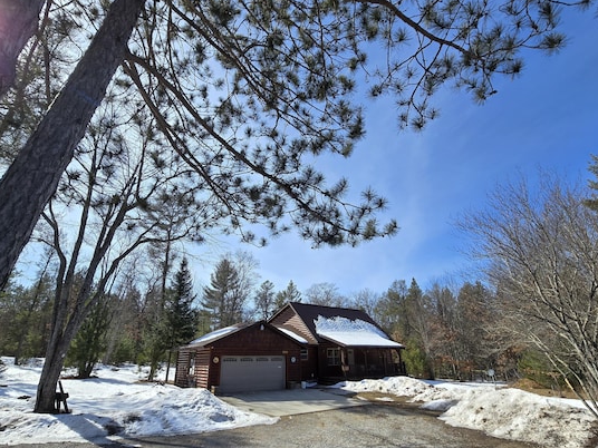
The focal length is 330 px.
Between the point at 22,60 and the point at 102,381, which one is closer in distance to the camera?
the point at 22,60

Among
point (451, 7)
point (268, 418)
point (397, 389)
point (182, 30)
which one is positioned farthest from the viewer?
point (397, 389)

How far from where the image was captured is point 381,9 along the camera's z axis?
3803 mm

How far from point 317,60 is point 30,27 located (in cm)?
338

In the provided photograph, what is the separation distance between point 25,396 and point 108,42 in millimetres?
12822

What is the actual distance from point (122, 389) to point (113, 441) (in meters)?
7.41

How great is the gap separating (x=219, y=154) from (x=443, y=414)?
33.8 feet

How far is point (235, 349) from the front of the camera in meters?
14.9

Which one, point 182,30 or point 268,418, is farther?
point 268,418

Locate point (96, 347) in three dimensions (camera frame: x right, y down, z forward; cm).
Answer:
(-1000, 611, 1602)

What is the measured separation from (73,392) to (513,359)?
74.8 feet

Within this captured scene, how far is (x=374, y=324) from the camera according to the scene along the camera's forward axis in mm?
22937

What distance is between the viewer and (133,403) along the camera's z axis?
9.58 metres

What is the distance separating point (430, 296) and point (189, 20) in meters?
31.0

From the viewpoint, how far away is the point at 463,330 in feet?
81.7

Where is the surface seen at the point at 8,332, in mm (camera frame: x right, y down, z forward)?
(-18184, 6836, 20325)

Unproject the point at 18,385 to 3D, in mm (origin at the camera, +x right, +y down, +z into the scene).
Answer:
(-10755, 6197, 12387)

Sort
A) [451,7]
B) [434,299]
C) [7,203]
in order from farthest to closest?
1. [434,299]
2. [451,7]
3. [7,203]

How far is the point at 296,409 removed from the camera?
1089cm

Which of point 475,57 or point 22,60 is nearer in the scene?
point 475,57

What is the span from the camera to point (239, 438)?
24.0 ft

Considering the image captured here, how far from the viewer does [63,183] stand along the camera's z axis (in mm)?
5419

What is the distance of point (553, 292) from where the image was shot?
607 centimetres
